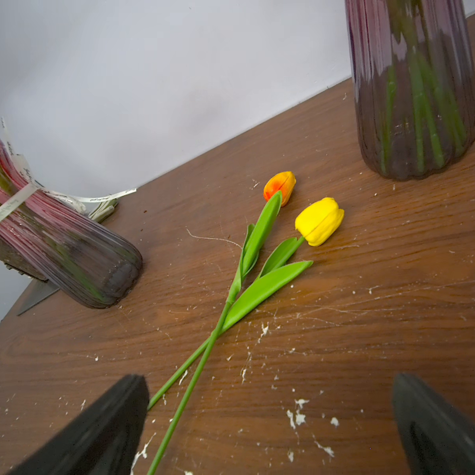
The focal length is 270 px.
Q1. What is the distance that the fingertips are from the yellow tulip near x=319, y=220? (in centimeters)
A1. 17.4cm

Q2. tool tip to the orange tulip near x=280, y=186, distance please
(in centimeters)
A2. 25.6cm

